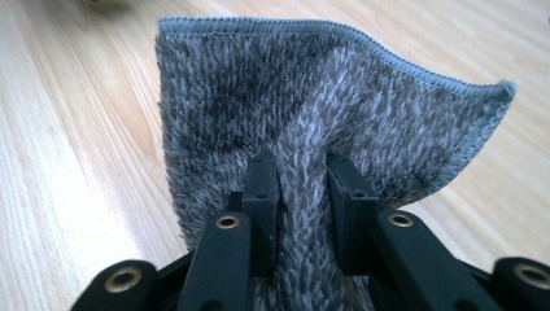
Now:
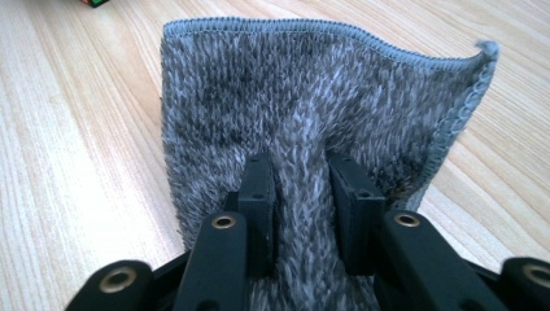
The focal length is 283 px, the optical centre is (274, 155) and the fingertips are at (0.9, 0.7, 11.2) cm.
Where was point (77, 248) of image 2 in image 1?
[75, 265]
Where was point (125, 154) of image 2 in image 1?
[118, 180]
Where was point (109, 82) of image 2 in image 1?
[104, 113]
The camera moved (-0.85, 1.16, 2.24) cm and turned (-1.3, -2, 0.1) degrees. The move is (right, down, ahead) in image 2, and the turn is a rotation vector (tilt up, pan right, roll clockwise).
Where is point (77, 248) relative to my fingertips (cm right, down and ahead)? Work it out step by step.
Same point in image 1: (75, 265)
Lens distortion: small
Without the rotation = (75, 265) rotated by (1.3, 2, -0.1) degrees = (91, 256)
Parallax in x = 91 - 77 = 14 px
Pixels from centre = 91 - 274 = -183 px
Depth = (focal length * move right - pixels from centre * move ahead) / parallax = (283 * (-0.85) - (-183) * 2.24) / 14 = (-240.55 - (-409.92)) / 14 = 169.37 / 14 = 12.1 cm
Right of the camera = (x - centre x) * depth / focal length = (77 - 274) * 12.1 / 283 = -8.4 cm
Down from the camera = (y - centre y) * depth / focal length = (248 - 155) * 12.1 / 283 = 4.0 cm
Offset = (right, down, depth) - fingertips = (-8.4, 4.0, 12.1) - (0.9, 0.7, 11.2) = (-9.3, 3.3, 0.9) cm
If I closed now, would that point be between the fingertips? no
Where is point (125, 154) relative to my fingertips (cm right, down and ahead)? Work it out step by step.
Same point in image 1: (118, 180)
Lens distortion: small
Without the rotation = (118, 180) rotated by (1.3, 2, -0.1) degrees = (131, 173)
Parallax in y = 173 - 154 = 19 px
Pixels from centre = 173 - 155 = 18 px
Depth = (focal length * move down - pixels from centre * move ahead) / parallax = (283 * 1.16 - 18 * 2.24) / 19 = (328.28 - 40.32) / 19 = 287.96 / 19 = 15.2 cm
Right of the camera = (x - centre x) * depth / focal length = (125 - 274) * 15.2 / 283 = -8.0 cm
Down from the camera = (y - centre y) * depth / focal length = (154 - 155) * 15.2 / 283 = -0.1 cm
Offset = (right, down, depth) - fingertips = (-8.0, -0.1, 15.2) - (0.9, 0.7, 11.2) = (-8.9, -0.8, 4.0) cm
If I closed now, would that point be between the fingertips? no
